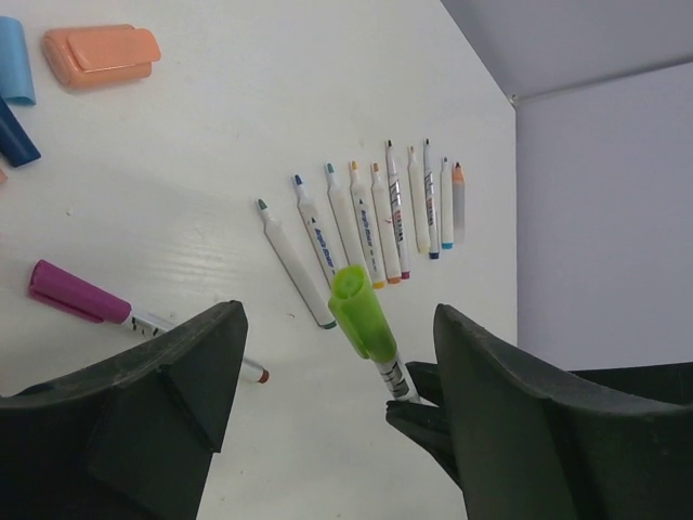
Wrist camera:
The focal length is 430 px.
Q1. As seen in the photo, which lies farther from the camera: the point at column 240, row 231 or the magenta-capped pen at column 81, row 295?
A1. the point at column 240, row 231

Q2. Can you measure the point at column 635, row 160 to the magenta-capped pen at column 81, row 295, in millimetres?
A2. 845 mm

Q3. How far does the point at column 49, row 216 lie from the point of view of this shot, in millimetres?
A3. 177 mm

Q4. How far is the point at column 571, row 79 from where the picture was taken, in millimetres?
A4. 782 mm

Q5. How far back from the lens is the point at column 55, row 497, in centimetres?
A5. 6.1 cm

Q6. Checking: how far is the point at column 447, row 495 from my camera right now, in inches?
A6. 19.7 in

